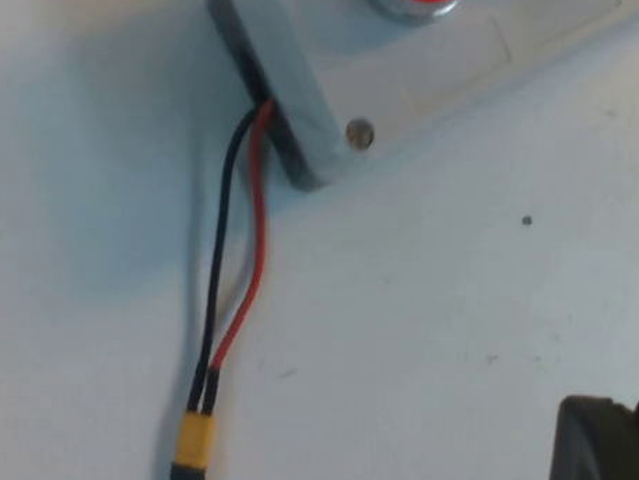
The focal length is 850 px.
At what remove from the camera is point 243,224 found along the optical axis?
0.892 ft

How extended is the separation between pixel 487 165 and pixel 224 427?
12.1cm

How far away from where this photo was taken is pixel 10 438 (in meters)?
0.254

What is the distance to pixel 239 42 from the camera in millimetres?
264

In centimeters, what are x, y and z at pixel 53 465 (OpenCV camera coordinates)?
(-8.0, 6.8, 25.5)

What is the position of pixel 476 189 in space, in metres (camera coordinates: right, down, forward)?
(0.052, -0.017, 0.284)

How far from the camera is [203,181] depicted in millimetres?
272

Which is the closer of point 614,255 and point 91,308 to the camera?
point 91,308

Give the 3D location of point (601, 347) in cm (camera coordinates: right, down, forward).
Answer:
(9.4, 3.6, 28.4)

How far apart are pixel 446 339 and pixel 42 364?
0.127m

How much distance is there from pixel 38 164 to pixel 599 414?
20.4 centimetres

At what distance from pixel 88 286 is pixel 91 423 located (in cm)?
4.2

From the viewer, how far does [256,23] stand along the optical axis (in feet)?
0.767

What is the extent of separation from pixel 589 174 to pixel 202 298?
136 mm

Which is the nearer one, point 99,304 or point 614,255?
point 99,304

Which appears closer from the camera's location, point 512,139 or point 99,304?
point 99,304

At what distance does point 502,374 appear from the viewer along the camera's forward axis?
27.8 centimetres

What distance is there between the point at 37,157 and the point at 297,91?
0.091m

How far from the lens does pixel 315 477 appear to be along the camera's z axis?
0.266 m

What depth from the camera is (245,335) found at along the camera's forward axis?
268 mm

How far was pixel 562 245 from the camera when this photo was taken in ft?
0.937
